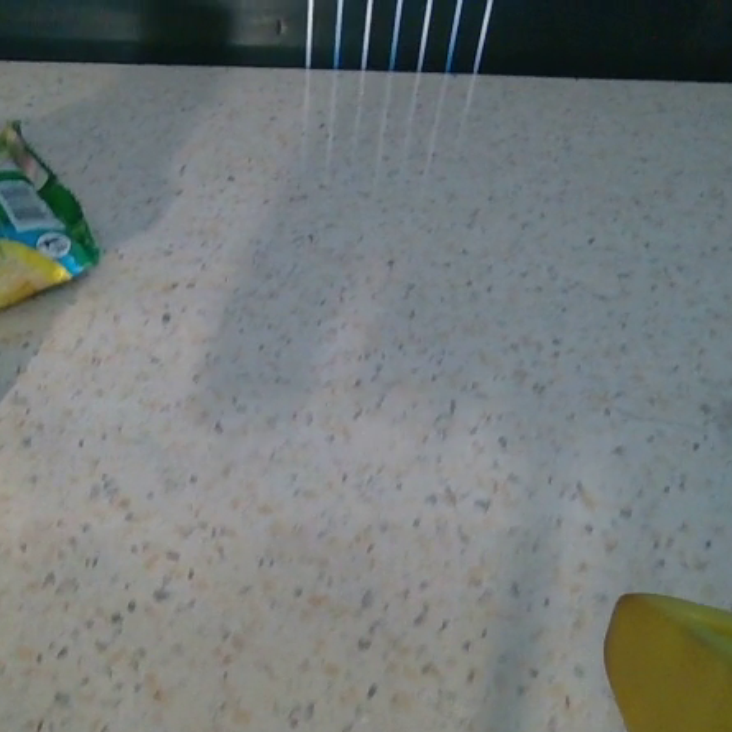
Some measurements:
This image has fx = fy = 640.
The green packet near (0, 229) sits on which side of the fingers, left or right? left
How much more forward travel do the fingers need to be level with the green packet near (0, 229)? 0.171 meters
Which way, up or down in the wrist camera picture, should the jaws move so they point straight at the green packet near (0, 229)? up
